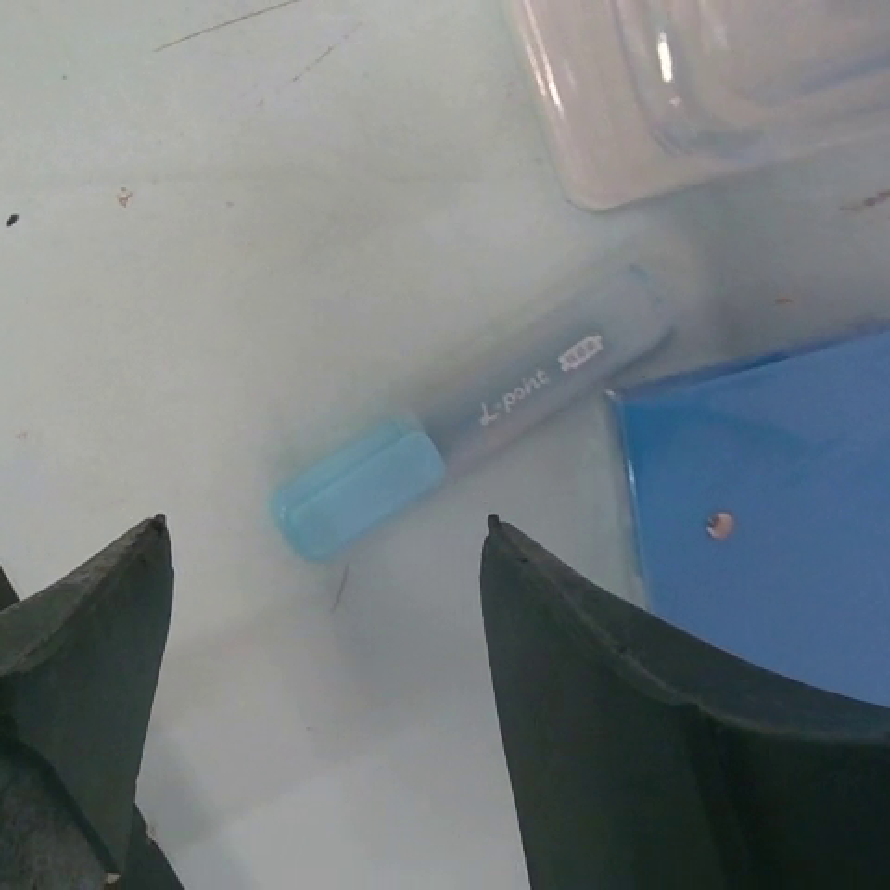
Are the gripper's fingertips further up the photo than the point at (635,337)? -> No.
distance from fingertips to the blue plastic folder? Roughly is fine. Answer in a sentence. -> The blue plastic folder sits 0.17 m from the gripper's fingertips.
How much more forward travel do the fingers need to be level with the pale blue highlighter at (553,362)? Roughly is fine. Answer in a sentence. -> Looking down the gripper's axis, the fingertips are behind the pale blue highlighter by 0.07 m.
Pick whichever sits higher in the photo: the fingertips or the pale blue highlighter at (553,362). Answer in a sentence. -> In the photo, the pale blue highlighter at (553,362) appears higher than the fingertips.
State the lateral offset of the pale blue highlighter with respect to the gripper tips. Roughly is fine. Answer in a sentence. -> Laterally, the pale blue highlighter lies away from the gripper tips by 0.06 m right.
